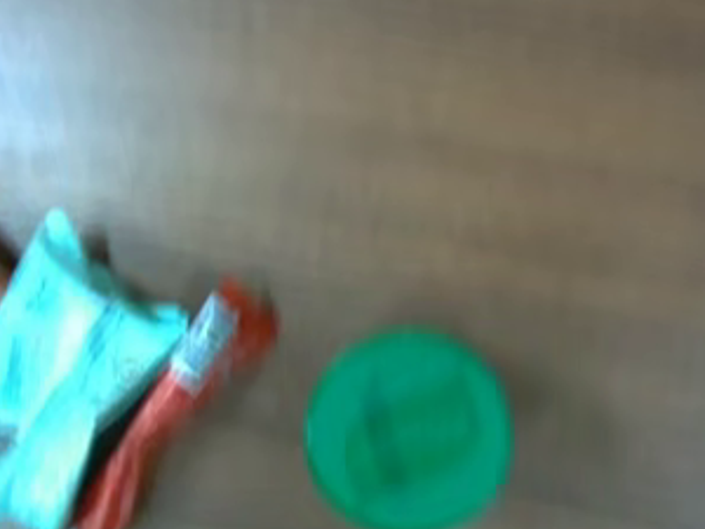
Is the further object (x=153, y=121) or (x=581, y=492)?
(x=153, y=121)

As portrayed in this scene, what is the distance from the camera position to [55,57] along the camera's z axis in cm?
34.4

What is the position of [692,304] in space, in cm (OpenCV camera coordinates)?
(13.7, 1.6, 30.8)

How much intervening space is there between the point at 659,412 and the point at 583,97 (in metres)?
0.132

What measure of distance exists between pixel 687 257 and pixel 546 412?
0.277 ft

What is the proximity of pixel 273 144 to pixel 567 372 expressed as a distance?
0.156 m

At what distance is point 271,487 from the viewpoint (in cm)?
32.3

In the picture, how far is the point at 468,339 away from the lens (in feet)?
1.040

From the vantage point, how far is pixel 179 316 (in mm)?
304

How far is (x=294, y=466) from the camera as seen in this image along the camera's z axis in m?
0.323

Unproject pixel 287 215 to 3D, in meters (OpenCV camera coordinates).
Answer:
(-0.028, -0.021, 0.328)

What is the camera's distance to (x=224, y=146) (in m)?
0.333

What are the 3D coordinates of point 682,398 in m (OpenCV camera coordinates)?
(0.133, 0.054, 0.307)

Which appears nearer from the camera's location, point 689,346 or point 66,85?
point 689,346

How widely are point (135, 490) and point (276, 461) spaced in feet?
0.202

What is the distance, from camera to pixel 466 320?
0.318 metres

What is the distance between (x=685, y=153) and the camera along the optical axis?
1.023 ft

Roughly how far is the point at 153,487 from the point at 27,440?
58 millimetres

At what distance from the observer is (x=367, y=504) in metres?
0.260

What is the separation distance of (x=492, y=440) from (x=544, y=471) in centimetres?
6.2

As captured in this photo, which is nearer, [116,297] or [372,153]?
[116,297]
